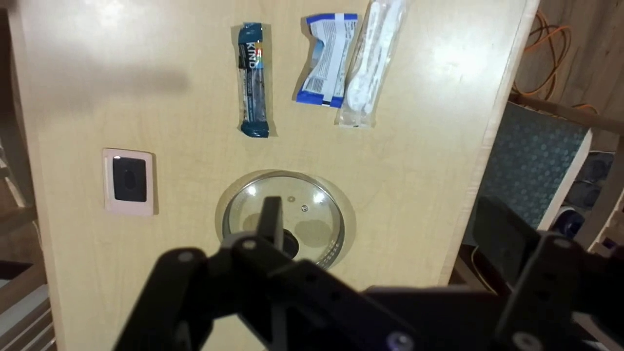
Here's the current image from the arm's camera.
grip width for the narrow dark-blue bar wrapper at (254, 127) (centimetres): 4
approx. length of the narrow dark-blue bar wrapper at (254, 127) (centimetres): 16
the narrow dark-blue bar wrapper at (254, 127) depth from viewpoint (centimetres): 55
